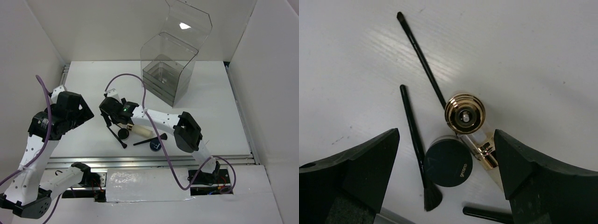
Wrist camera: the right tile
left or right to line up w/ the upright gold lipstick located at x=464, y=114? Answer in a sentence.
Relative to the end effector, the upright gold lipstick located at x=464, y=114 falls on the right.
